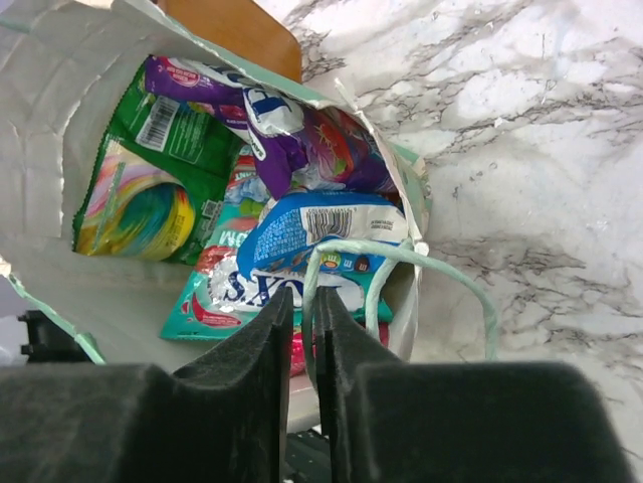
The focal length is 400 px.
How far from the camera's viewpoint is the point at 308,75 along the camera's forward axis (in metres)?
0.46

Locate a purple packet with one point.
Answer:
[291, 135]

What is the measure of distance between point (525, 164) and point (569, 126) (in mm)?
39

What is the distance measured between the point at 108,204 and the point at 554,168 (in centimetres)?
30.7

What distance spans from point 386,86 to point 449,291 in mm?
212

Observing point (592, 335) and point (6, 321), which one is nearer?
point (592, 335)

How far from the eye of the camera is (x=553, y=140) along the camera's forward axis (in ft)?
0.97

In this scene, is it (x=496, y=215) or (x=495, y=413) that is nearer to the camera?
(x=495, y=413)

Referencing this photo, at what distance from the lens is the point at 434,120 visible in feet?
1.17

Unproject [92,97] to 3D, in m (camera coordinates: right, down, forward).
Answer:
(-0.129, -0.082, 0.220)

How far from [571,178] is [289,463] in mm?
353

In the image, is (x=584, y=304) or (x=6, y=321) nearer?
(x=584, y=304)

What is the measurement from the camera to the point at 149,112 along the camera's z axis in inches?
9.34

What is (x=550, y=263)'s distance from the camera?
0.28m

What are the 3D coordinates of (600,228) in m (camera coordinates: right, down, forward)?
(0.190, -0.010, 0.269)

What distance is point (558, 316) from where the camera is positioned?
27.6 centimetres

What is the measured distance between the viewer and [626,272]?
0.841 ft

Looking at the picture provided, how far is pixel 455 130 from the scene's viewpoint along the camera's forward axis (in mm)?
343
